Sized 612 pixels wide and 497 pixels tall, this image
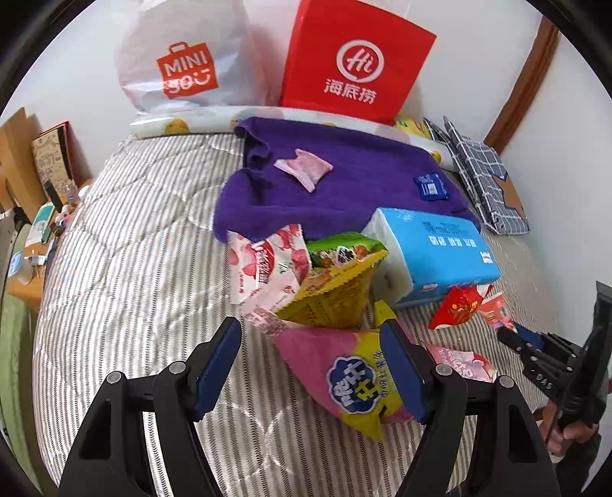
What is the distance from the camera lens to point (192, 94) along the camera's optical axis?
0.264 meters

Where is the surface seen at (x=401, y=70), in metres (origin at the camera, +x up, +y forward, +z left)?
(0.340, 0.296, -0.163)

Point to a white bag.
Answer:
(184, 69)

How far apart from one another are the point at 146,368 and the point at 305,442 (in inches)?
5.18

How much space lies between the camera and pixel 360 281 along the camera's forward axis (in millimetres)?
136

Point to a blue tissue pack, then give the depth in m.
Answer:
[432, 252], 0.188 m

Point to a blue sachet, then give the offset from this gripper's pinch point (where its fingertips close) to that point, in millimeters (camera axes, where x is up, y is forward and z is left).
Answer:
(430, 187), offset (153, 206, -196)

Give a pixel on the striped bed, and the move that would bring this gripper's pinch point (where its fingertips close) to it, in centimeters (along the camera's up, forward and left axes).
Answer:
(134, 268), offset (2.7, 4.5, 16.5)

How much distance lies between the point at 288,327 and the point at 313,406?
0.213 feet

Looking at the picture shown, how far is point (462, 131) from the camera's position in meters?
0.538

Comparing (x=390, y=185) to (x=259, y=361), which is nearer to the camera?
(x=259, y=361)

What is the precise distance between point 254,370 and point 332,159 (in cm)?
29.9

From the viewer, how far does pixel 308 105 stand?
36.0 cm

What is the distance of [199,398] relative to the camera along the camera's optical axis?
6.2 centimetres

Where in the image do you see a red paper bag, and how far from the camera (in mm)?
(352,65), 295 mm

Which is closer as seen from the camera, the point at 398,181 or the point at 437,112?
the point at 398,181

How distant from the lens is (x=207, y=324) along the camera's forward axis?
0.554 ft

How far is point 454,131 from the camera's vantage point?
0.393m

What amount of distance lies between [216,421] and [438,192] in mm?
407

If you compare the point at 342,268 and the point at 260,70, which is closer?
the point at 342,268

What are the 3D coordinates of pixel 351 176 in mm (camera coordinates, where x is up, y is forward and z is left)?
(120, 319, -58)

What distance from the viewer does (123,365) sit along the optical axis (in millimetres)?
127

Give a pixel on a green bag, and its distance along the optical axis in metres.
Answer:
(344, 252), 0.181 metres
